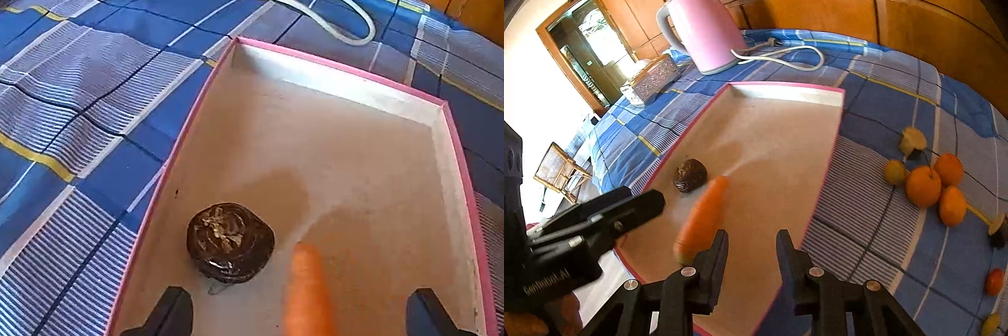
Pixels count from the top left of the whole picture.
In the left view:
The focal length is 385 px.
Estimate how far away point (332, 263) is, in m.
0.218
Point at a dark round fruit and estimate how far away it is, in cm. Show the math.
Pixel: (229, 239)
Edges: (193, 216), (260, 270)
Apparent span = √((260 − 193)² + (270 − 216)²) = 86 px
Real span ≈ 4.4 cm
Distance from the camera = focal length × real span / apparent span = 385 × 4.4 / 86 = 19.7 cm
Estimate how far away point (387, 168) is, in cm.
27.8
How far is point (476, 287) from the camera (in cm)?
20.6
